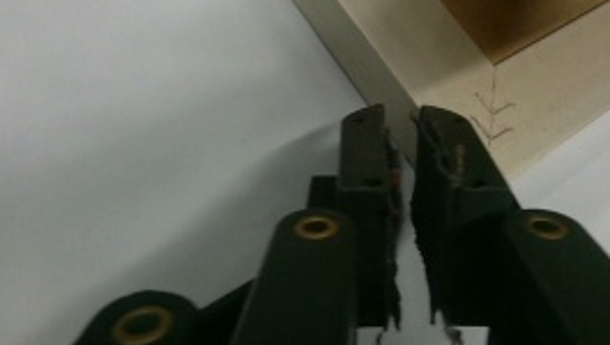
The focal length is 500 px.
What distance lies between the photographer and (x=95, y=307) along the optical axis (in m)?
0.10

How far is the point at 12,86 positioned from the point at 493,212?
0.11 m

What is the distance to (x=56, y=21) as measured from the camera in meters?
0.12

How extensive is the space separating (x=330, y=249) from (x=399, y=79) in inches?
1.57

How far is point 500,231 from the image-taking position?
0.227 feet

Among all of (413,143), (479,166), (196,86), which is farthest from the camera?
(196,86)

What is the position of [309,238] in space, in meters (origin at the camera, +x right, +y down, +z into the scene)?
(0.001, 0.009, 0.069)

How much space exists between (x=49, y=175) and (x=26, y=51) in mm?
32

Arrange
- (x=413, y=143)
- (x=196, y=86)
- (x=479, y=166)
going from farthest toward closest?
1. (x=196, y=86)
2. (x=413, y=143)
3. (x=479, y=166)

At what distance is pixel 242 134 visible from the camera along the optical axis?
11.8cm

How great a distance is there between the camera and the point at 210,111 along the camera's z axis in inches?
4.70

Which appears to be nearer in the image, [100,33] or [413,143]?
[413,143]

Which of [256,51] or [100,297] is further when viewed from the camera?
[256,51]

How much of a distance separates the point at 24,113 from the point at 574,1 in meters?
0.13

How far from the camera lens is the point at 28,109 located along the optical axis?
0.12 metres

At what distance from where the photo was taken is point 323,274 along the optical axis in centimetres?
6.3

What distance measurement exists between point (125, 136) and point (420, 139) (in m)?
0.07

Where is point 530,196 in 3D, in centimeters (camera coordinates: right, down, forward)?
(5.0, 0.5, 10.6)

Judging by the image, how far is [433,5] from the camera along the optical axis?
0.10 metres

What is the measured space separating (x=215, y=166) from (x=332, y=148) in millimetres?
27

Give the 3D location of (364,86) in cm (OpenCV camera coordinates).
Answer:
(1.3, -1.9, 10.9)

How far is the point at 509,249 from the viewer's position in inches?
2.60

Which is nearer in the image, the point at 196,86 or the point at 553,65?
the point at 553,65
